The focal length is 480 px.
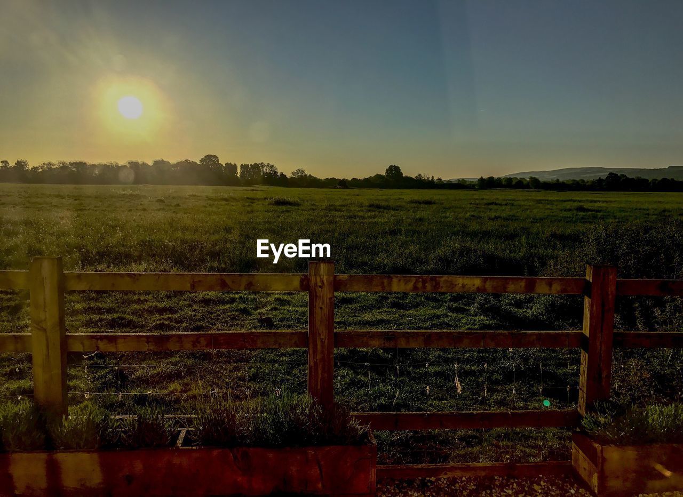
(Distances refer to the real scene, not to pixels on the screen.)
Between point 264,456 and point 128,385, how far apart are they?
14.3 ft

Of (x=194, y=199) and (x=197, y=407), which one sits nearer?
(x=197, y=407)

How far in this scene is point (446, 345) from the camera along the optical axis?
4.07 metres

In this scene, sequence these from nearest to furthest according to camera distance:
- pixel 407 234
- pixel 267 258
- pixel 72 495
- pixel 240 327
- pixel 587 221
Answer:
pixel 72 495 → pixel 240 327 → pixel 267 258 → pixel 407 234 → pixel 587 221

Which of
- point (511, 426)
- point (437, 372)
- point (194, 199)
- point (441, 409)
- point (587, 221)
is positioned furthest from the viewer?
point (194, 199)

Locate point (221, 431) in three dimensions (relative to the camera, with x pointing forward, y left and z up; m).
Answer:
(3.61, 0.91, -1.39)

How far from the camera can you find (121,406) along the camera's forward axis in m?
6.14

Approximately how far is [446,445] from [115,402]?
13.9 ft

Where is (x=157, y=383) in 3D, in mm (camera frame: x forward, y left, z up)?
(7133, 2755, -2019)

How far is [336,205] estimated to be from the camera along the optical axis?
44.7 m

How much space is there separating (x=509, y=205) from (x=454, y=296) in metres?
40.8

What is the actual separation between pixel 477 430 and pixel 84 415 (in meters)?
4.41

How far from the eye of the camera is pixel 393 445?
542 centimetres

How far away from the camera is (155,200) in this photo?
49.7 meters

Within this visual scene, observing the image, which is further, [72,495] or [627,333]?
[627,333]

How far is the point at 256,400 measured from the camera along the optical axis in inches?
161

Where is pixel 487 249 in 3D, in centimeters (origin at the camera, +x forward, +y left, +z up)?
(1872, -574, -3)

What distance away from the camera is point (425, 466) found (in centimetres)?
405

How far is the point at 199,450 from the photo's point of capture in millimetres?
3482

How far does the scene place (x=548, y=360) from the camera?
8.34 m

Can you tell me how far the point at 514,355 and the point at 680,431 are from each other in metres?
4.52

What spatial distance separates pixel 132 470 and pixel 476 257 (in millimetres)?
15074

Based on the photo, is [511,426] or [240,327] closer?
[511,426]
